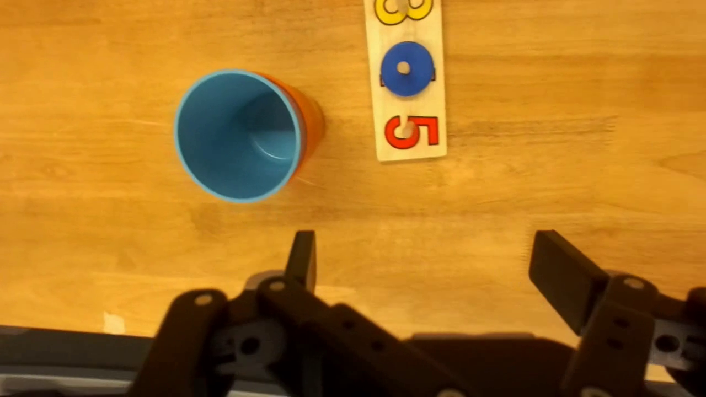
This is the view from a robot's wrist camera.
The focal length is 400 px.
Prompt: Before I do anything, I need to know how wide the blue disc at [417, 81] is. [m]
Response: 0.038 m

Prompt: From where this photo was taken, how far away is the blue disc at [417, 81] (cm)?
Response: 29.1 cm

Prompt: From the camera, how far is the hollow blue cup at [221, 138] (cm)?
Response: 28.9 cm

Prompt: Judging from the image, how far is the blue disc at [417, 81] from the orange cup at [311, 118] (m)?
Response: 0.081 m

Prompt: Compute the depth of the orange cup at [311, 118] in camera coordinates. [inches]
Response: 11.2 in

